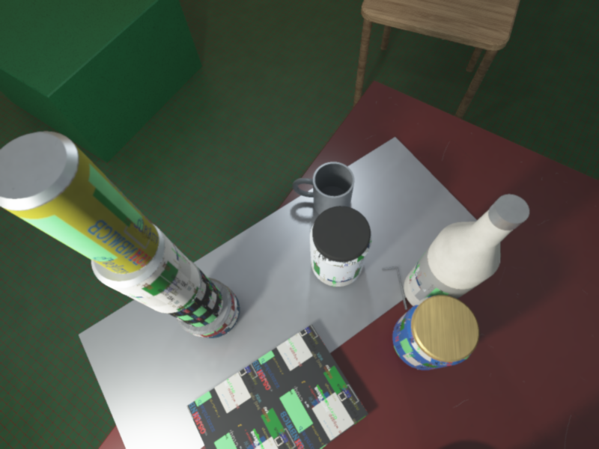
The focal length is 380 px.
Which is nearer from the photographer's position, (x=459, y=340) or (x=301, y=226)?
(x=459, y=340)

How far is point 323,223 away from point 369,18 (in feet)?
2.964

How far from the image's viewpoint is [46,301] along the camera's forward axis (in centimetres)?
130.8

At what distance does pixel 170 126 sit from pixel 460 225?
4.636ft

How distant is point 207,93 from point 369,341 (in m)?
1.383

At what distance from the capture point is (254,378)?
0.572m

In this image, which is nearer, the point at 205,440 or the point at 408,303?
the point at 205,440

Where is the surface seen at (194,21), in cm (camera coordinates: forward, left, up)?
(183.7, 50.5, 97.6)

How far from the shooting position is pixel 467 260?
425 millimetres

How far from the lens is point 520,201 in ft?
1.171

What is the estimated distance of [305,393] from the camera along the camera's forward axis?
1.839 ft

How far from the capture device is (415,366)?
558mm

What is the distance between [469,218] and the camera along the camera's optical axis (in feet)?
2.220

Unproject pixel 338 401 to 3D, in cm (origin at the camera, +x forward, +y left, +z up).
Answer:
(55.4, -5.6, -25.7)

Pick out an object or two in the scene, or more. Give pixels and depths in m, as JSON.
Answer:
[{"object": "mug", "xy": [329, 185], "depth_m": 0.707}, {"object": "bottle", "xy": [465, 252], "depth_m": 0.422}, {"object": "jar", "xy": [436, 333], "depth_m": 0.478}, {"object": "can", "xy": [74, 202], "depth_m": 0.227}]

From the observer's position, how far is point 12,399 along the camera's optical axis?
1.186 metres

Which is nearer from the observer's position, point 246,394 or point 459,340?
point 459,340

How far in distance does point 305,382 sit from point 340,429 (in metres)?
0.078
